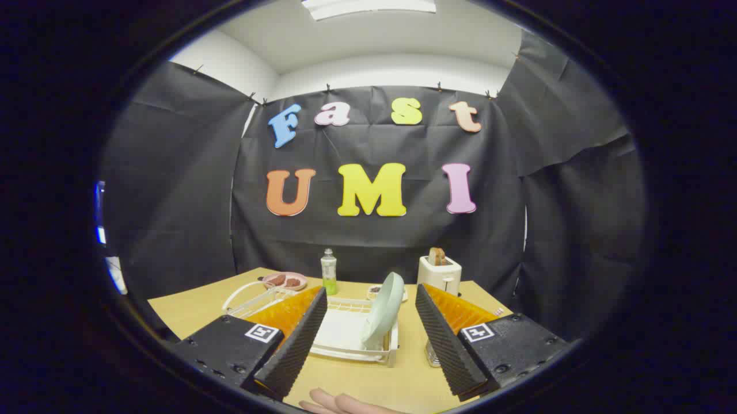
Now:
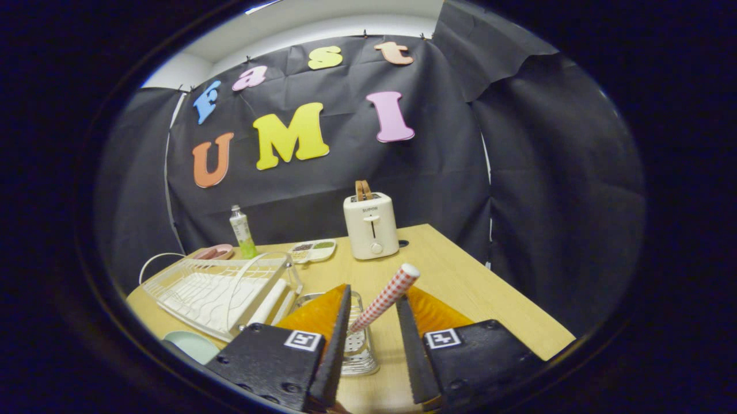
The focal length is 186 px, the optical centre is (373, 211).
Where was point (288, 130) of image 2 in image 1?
[372, 185]
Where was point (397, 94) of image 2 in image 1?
[467, 167]
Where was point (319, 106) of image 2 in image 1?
[402, 168]
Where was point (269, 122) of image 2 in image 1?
[355, 172]
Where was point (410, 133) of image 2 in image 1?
[472, 207]
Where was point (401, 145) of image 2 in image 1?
[463, 215]
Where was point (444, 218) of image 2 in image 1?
[483, 276]
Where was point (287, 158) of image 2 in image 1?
[367, 211]
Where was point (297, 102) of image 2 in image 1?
[382, 157]
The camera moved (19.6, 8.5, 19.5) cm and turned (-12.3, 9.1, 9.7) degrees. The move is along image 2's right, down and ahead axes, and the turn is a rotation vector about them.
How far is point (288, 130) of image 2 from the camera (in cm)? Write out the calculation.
In image 1: (372, 185)
Lens distortion: too large to triangulate
Depth ≈ 72.0 cm
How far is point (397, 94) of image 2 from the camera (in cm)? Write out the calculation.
In image 1: (467, 167)
Lens distortion: too large to triangulate
Depth ≈ 71.8 cm
